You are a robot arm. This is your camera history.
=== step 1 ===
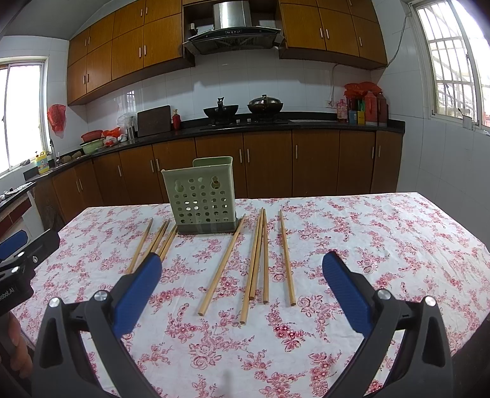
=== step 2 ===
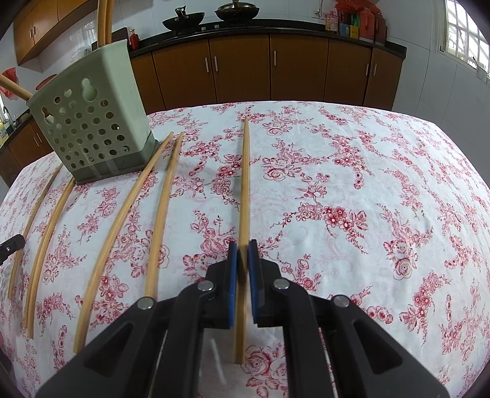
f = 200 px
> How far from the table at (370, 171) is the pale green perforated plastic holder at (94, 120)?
approx. 0.9ft
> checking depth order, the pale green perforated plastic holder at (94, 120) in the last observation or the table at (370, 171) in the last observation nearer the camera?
the pale green perforated plastic holder
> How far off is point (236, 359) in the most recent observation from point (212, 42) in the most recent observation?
approx. 4.4ft
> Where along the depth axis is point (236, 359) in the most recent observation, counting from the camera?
approx. 0.3ft
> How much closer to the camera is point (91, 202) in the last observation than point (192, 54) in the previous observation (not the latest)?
4.3ft
